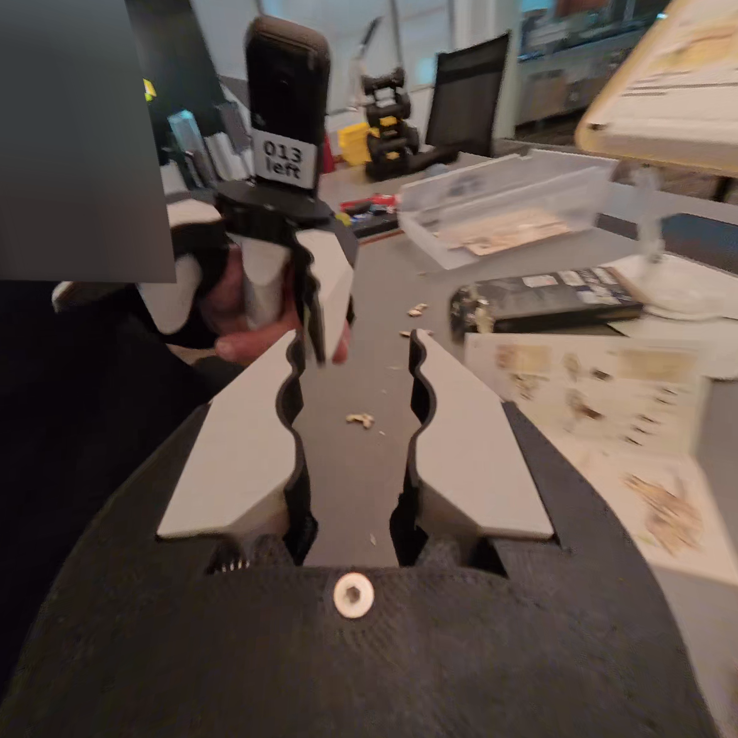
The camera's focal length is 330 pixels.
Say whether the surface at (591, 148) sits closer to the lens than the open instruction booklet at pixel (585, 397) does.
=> No
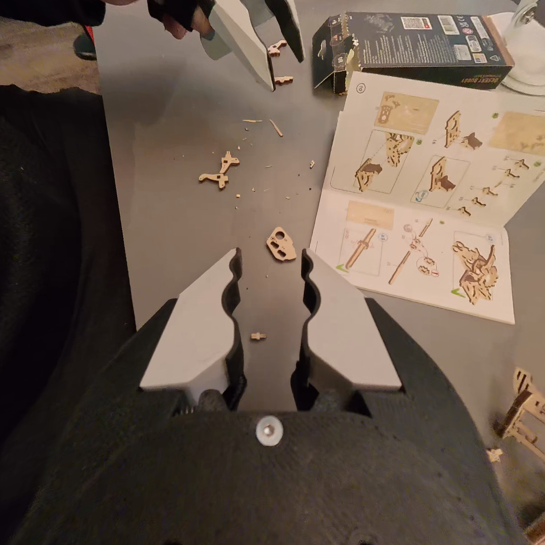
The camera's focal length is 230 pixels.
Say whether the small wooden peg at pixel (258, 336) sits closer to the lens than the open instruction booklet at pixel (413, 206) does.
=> Yes
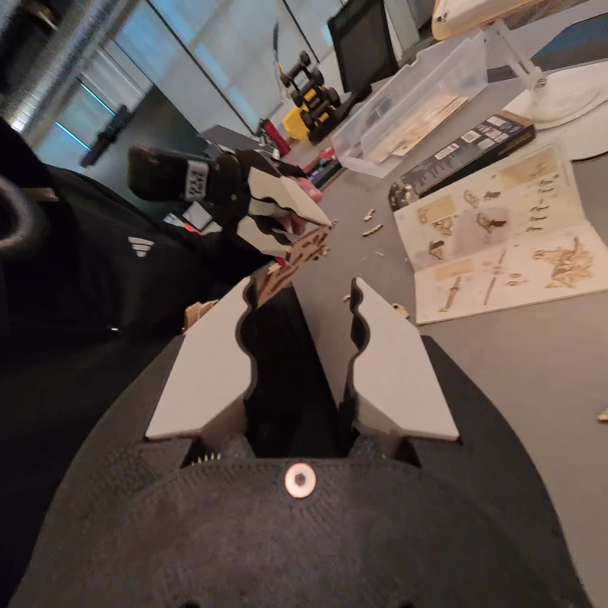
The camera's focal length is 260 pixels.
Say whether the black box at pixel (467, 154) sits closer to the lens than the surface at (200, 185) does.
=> No
